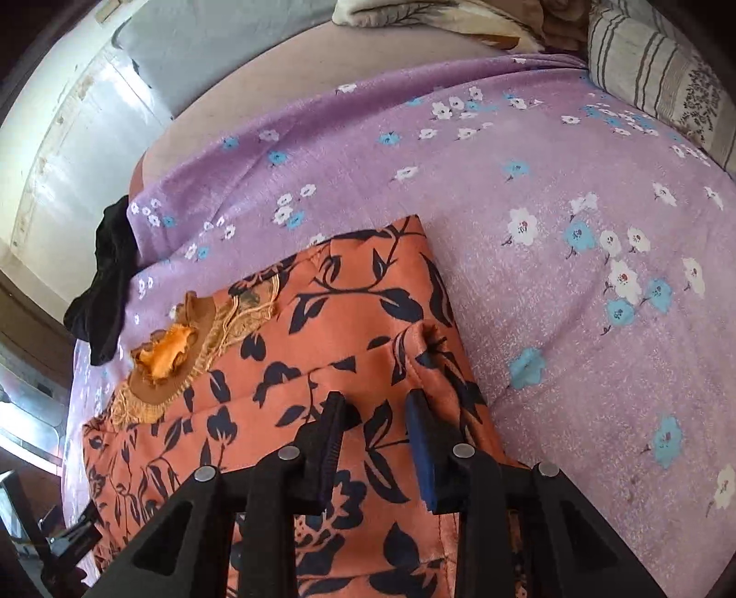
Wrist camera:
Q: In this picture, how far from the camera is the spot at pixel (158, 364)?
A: From the lens, the spot at pixel (158, 364) is about 22.3 centimetres away.
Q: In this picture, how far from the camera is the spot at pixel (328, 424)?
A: From the lens, the spot at pixel (328, 424) is about 9.5 centimetres away.
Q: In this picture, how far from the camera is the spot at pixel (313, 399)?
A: From the lens, the spot at pixel (313, 399) is about 12.8 centimetres away.
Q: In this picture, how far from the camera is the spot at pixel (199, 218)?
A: From the lens, the spot at pixel (199, 218) is about 36.3 centimetres away.
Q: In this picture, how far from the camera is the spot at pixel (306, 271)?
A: From the lens, the spot at pixel (306, 271) is about 19.2 centimetres away.
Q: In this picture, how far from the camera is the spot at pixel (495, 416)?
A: From the lens, the spot at pixel (495, 416) is about 11.1 centimetres away.
